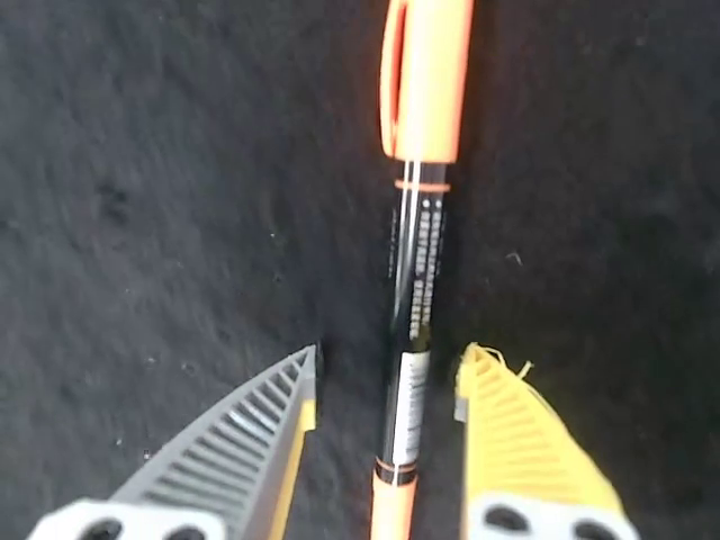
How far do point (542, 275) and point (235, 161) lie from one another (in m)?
0.088

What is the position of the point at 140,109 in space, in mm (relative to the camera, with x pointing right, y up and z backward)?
(-53, 39, -129)

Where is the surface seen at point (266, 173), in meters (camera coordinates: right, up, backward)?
(-0.022, 0.024, -0.133)

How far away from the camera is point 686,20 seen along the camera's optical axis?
12.2 cm

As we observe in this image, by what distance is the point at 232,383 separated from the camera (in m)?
0.149

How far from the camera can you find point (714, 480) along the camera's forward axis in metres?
0.156

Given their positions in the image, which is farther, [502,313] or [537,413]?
[502,313]

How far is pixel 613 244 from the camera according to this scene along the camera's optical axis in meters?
0.138

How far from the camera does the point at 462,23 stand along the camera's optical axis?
0.374 ft

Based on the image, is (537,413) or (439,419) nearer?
(537,413)

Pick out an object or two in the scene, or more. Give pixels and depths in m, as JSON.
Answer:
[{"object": "orange-capped black pen", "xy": [422, 80], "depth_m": 0.117}]

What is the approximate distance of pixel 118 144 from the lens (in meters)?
0.132

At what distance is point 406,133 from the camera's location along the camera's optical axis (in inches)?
4.81

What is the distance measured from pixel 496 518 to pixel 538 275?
3.14 inches

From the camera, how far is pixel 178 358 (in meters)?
0.148

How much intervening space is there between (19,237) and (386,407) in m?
0.110

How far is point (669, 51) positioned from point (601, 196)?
3.8 cm
